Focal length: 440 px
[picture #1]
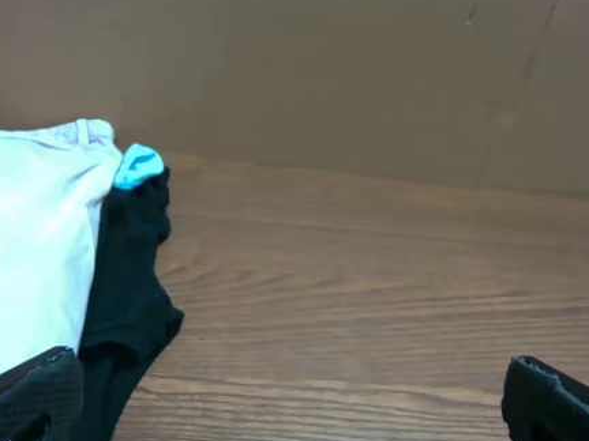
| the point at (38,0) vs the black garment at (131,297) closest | The black garment at (131,297) |
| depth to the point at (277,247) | 445 millimeters |
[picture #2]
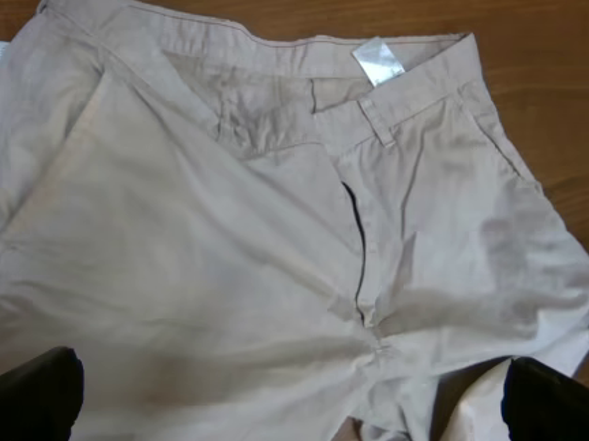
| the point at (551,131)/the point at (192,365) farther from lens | The point at (551,131) |
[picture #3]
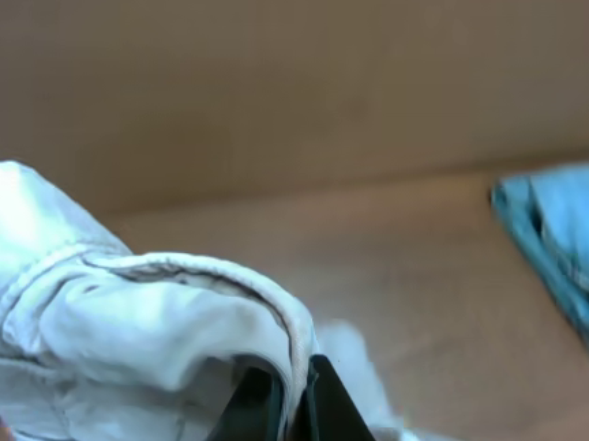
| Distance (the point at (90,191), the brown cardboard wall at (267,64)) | 284 millimeters |
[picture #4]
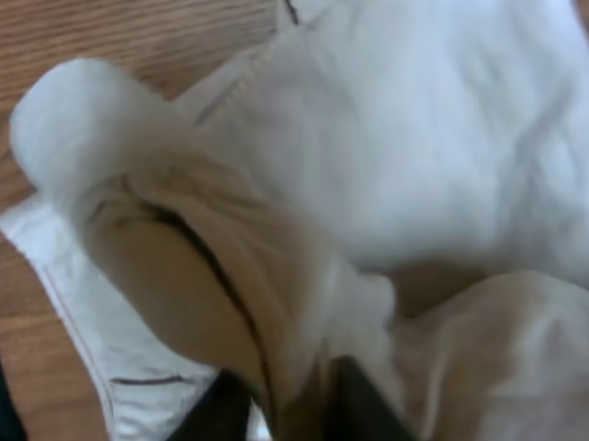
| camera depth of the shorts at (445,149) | 244 millimeters |
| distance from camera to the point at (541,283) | 246 millimeters |
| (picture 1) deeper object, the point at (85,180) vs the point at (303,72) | The point at (303,72) |
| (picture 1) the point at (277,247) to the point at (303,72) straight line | 242 millimeters |
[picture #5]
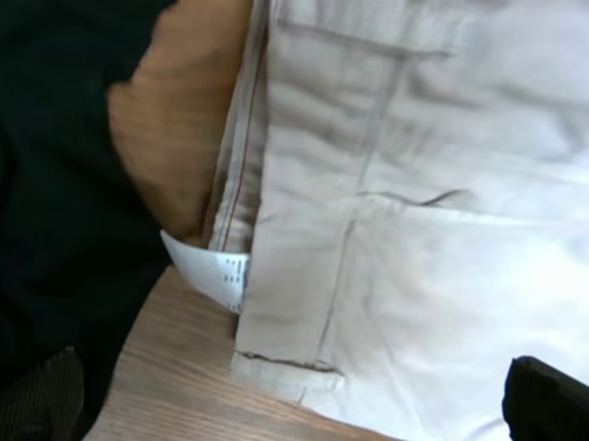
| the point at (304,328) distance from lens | 262 millimeters |
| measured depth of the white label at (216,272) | 245 millimeters |
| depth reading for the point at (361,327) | 266 millimeters |
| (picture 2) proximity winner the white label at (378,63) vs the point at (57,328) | The point at (57,328) |
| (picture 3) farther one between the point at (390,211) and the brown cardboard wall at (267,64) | The point at (390,211) |
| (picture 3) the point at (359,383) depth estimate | 537 millimeters |
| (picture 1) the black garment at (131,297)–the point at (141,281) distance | 23 millimeters |
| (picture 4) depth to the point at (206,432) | 63 millimeters |
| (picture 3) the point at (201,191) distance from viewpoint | 607 millimeters |
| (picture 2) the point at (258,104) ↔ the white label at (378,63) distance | 128 millimeters |
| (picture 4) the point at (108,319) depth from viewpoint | 264 millimeters |
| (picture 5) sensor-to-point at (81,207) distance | 228 millimeters |
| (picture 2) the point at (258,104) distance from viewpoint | 395 millimeters |
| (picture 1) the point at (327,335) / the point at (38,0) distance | 484 millimeters |
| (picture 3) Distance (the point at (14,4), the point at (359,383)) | 504 millimeters |
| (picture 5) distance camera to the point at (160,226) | 242 millimeters |
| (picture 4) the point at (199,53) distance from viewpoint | 250 millimeters |
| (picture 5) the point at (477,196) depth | 263 millimeters |
